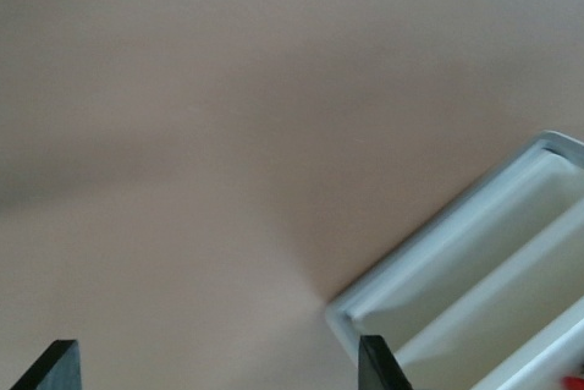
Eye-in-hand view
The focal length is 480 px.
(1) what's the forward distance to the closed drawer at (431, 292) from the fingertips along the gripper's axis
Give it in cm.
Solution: 28.6 centimeters forward.
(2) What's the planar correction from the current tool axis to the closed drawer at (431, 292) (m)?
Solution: It's 0.184 meters to the right and 0.083 meters down.
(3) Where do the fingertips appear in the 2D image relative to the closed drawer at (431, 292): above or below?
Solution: The fingertips appear below the closed drawer at (431, 292) in the 2D image.
